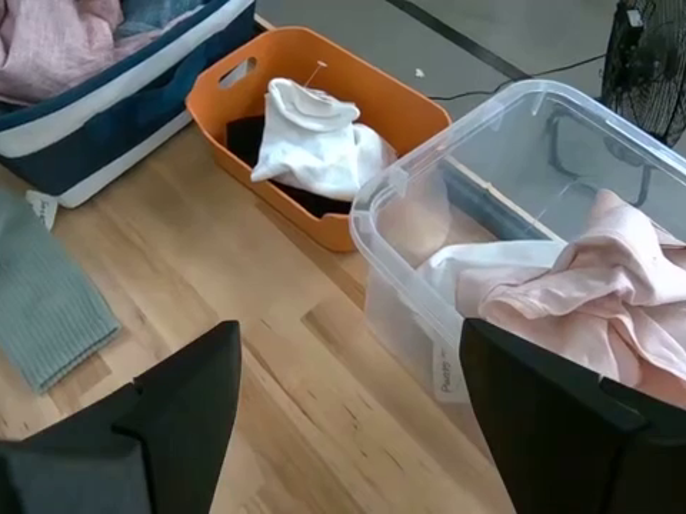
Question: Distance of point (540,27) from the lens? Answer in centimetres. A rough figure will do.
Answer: 199 cm

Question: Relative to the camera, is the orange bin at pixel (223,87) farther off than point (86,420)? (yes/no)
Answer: yes

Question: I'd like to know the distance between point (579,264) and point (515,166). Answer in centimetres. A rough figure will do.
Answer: 14 cm

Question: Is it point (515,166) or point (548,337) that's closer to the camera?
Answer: point (548,337)

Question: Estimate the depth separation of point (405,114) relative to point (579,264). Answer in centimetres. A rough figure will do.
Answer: 17 cm

